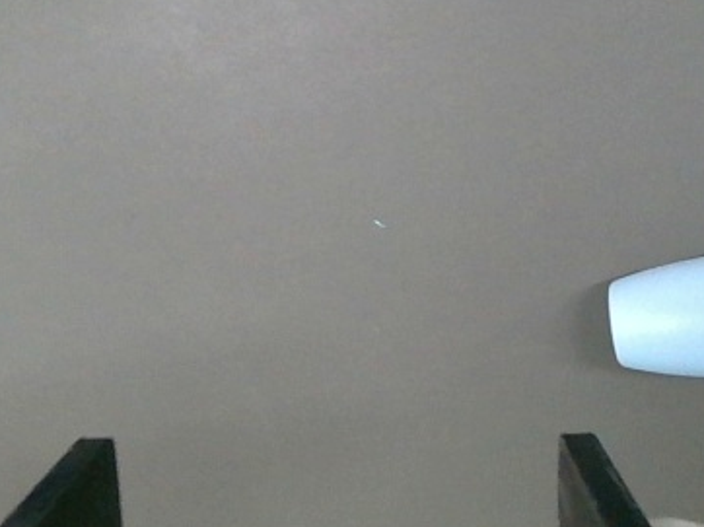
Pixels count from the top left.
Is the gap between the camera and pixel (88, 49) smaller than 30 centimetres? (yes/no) No
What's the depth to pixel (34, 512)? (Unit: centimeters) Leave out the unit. 12.9
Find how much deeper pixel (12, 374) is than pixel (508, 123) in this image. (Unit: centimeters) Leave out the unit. 17.4
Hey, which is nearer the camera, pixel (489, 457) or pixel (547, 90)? pixel (547, 90)
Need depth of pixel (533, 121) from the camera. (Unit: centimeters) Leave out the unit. 47.4
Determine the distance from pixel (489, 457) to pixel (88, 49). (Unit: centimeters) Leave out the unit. 41.5
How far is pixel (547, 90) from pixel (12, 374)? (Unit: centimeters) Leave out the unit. 49.2
